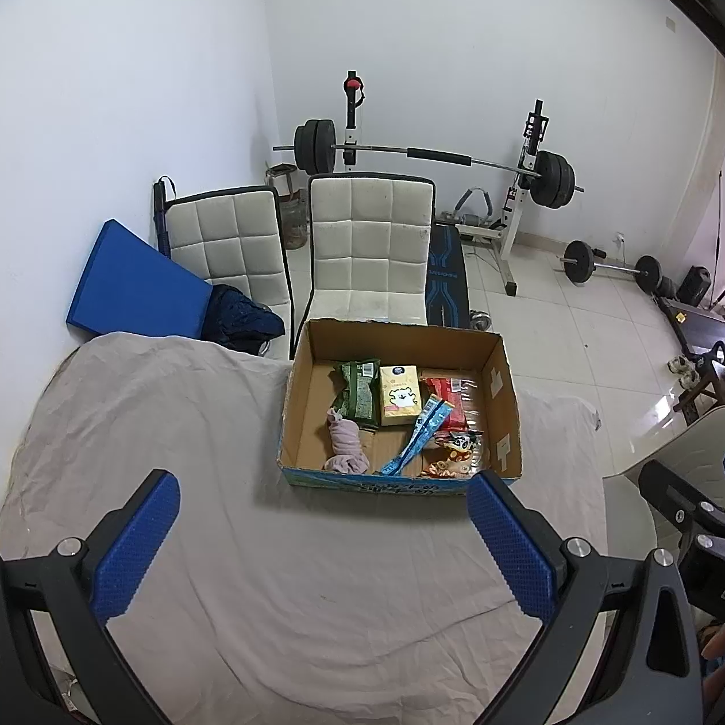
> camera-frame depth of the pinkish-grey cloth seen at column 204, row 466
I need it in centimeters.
approximately 53.9 centimeters
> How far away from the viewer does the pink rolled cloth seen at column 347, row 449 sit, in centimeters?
approximately 51.3 centimeters
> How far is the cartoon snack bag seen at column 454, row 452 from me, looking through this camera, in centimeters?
approximately 51.6 centimeters
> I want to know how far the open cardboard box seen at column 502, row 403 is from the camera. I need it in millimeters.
approximately 502 millimeters
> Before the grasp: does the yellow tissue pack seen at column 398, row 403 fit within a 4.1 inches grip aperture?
yes
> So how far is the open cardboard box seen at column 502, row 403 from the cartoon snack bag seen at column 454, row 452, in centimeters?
approximately 10.8 centimeters
